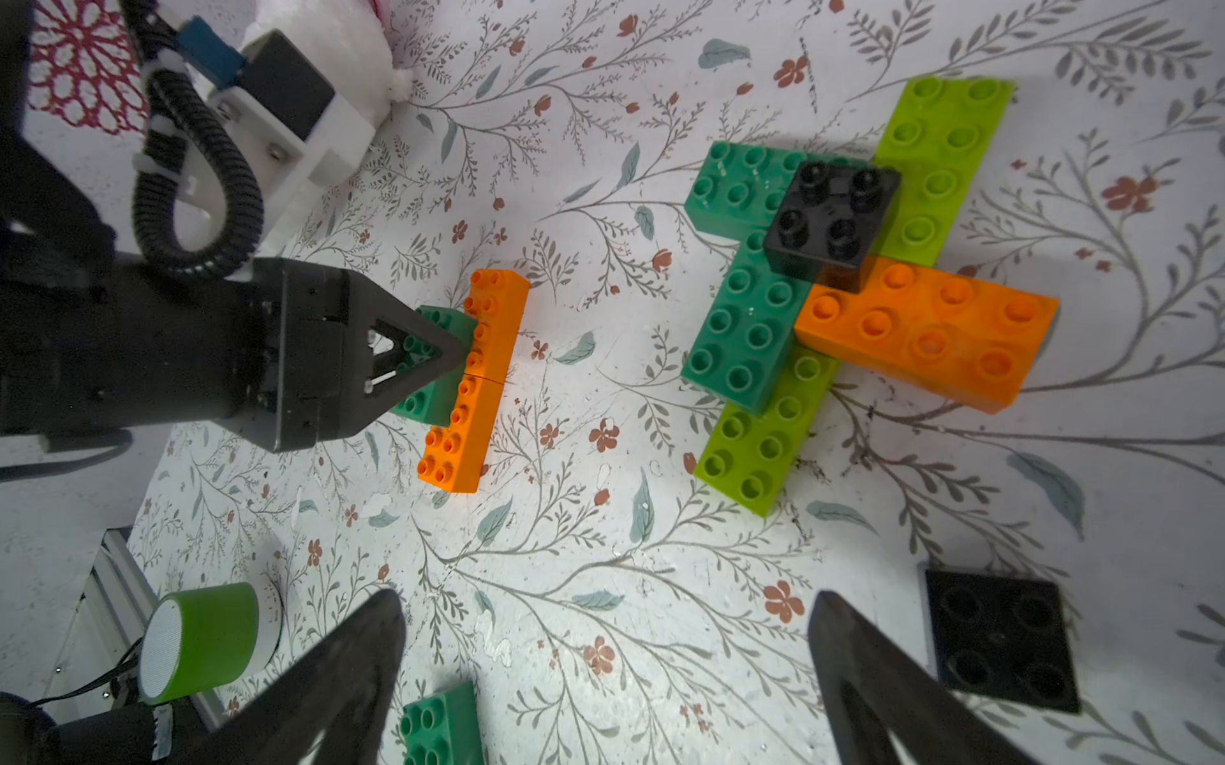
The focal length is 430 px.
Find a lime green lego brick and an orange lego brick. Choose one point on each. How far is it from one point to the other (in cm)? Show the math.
Lime green lego brick: pixel (946, 115), depth: about 14.7 cm
Orange lego brick: pixel (950, 333), depth: about 13.3 cm
Offset in the image plane: about 7.2 cm
Depth offset = 14.7 - 13.3 = 1.4 cm
Straight-line distance = sqrt(offset in the image plane^2 + depth offset^2) = sqrt(7.2^2 + 1.4^2) = 7.3 cm
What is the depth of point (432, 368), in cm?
21.9
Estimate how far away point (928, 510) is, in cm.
15.7
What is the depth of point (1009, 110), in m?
0.172
